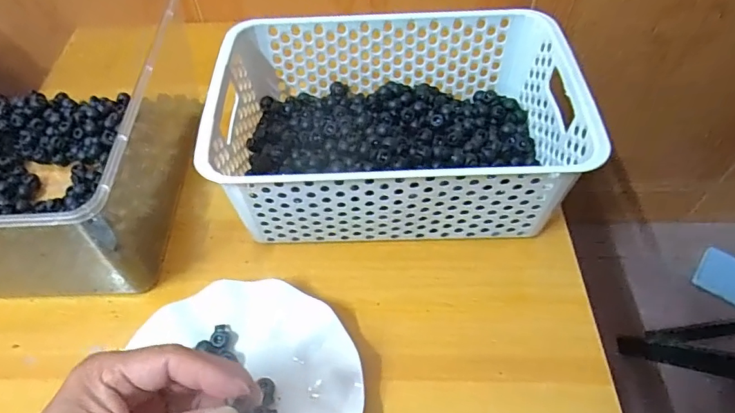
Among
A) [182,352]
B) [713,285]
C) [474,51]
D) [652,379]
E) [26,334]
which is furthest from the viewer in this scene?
[713,285]

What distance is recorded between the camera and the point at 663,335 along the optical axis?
0.84 meters

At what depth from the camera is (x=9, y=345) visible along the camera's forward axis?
39.5 centimetres

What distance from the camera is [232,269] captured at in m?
0.43

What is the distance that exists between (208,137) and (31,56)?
584 mm

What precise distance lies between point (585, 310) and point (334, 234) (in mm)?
218

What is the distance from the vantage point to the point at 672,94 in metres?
0.80

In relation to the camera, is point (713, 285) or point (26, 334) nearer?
point (26, 334)

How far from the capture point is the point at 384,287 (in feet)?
1.40

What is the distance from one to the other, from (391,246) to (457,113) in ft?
0.51

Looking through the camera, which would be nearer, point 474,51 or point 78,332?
point 78,332

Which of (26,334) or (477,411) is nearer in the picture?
(477,411)

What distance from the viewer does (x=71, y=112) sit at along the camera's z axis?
529mm

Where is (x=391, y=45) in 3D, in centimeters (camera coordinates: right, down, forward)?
(2.3, -16.2, 49.3)

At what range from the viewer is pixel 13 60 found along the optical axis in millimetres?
737

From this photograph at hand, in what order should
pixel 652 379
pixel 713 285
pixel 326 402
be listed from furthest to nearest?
pixel 713 285
pixel 652 379
pixel 326 402

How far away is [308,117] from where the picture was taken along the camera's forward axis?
1.613 feet

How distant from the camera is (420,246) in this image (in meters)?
0.44

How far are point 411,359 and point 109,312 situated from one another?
263mm

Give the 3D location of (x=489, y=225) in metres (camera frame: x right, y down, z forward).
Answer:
(0.106, 0.017, 0.426)

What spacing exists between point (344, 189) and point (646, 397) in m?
0.76

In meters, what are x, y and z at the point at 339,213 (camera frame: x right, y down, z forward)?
(-0.023, 0.006, 0.396)

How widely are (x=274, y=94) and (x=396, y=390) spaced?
0.33 meters
